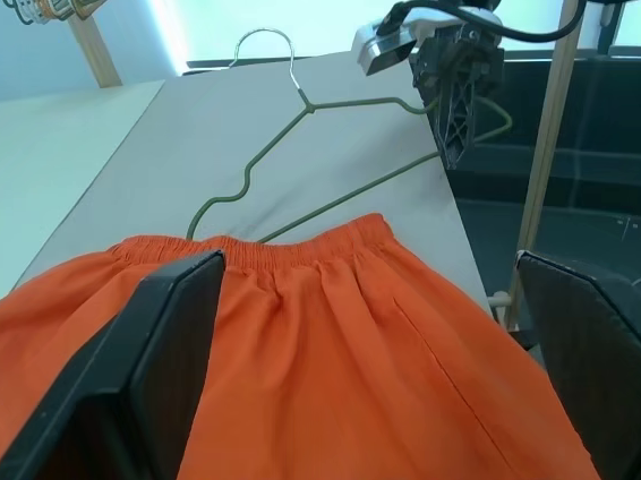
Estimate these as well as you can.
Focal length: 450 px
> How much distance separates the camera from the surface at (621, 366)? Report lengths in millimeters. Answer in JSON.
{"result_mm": 68}
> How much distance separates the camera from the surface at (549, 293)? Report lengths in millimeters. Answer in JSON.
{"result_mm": 90}
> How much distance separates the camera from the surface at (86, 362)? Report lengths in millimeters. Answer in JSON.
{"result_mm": 64}
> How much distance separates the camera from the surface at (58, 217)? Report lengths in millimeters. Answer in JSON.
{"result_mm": 474}
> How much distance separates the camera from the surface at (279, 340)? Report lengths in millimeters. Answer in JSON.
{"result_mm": 275}
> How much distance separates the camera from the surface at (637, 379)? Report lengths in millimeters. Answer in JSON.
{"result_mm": 65}
